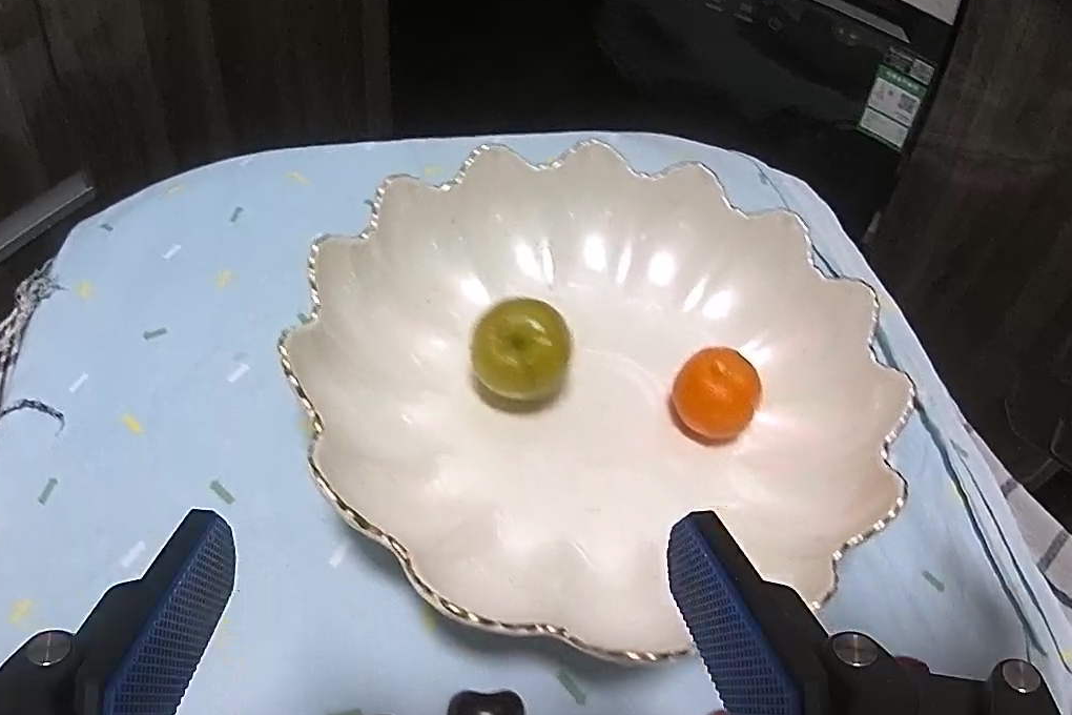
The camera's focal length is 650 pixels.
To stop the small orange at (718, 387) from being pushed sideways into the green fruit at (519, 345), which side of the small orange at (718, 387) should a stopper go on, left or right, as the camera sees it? Left
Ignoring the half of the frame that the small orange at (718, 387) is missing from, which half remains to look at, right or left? Right
